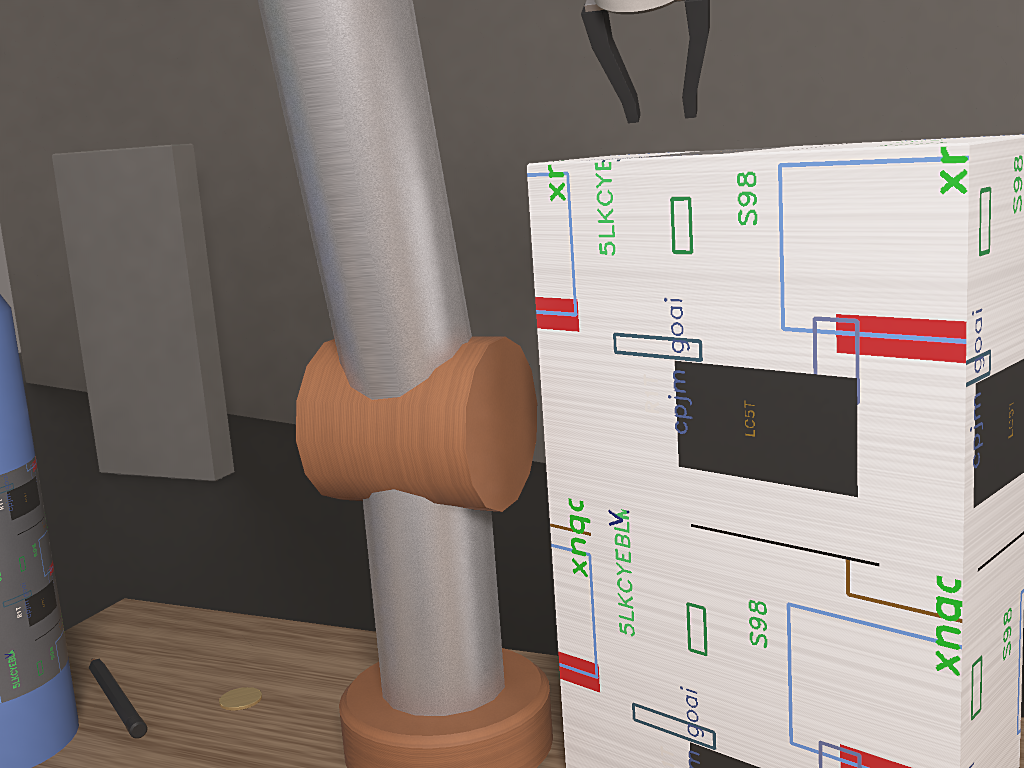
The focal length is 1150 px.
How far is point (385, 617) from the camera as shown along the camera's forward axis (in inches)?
21.42

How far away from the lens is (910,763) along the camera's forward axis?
41.9 cm

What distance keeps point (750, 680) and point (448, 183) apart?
9.895ft

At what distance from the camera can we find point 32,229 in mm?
4911

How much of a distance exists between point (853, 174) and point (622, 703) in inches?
10.05

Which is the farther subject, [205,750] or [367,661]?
[367,661]

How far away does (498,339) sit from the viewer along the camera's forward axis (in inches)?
20.52

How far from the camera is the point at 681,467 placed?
462mm

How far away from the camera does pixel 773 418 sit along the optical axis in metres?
0.43

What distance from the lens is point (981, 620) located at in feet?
1.34

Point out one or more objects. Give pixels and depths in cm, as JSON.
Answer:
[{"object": "coin", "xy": [240, 698], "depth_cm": 64.7}]

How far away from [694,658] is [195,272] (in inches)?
119.33

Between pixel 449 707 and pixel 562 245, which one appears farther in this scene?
pixel 449 707

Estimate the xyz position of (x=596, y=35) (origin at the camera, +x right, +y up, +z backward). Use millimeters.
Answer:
(62, 257, -847)

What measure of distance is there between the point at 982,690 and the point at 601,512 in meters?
0.16

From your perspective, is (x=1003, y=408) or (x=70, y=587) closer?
(x=1003, y=408)

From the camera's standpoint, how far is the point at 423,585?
53.1 cm

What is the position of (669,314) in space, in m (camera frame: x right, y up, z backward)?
(0.062, 0.027, -0.451)
